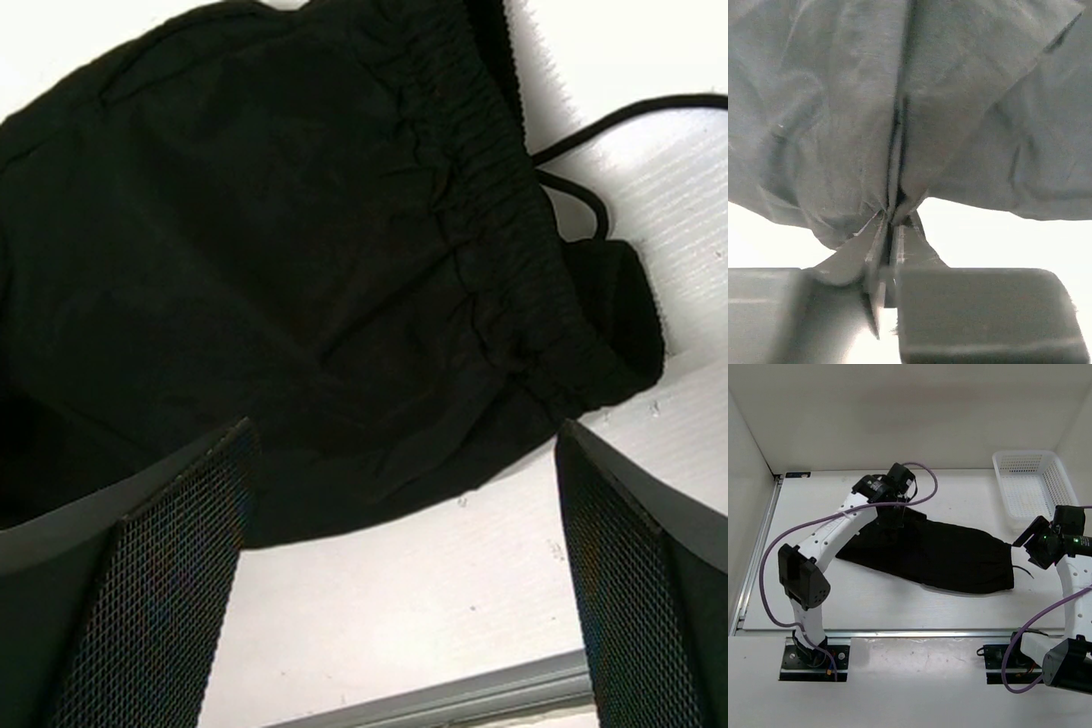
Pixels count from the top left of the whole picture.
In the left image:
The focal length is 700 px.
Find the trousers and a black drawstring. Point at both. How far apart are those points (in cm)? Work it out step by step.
Trousers: at (221, 270), depth ≈ 30.2 cm
Black drawstring: at (667, 102), depth ≈ 25.7 cm
Difference across the image ≈ 18.8 cm
Depth difference = 30.2 - 25.7 = 4.5 cm
Distance = sqrt(difference across the image^2 + depth difference^2) = sqrt(18.8^2 + 4.5^2) = 19.3 cm
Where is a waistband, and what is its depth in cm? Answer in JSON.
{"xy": [478, 218], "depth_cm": 25.5}
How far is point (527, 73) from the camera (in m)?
0.274
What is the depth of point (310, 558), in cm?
41.9
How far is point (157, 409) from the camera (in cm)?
35.8
